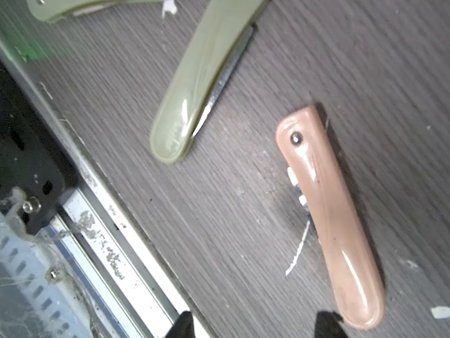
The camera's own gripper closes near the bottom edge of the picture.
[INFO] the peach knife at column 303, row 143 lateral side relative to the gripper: Right
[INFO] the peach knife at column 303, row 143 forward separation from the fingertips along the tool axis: 6 centimetres
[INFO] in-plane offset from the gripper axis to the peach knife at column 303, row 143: Right: 2 centimetres / up: 4 centimetres
